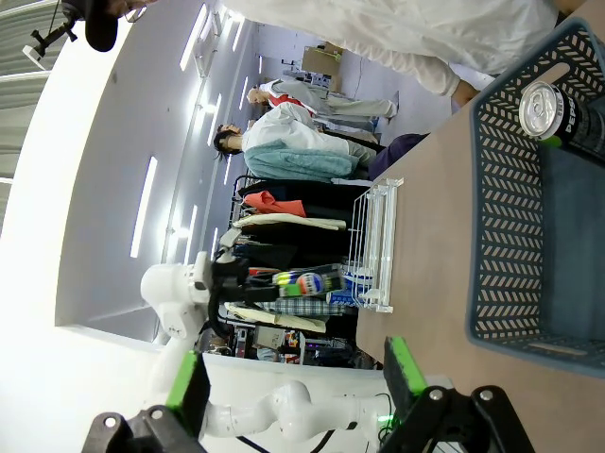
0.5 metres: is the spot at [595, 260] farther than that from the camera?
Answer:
No
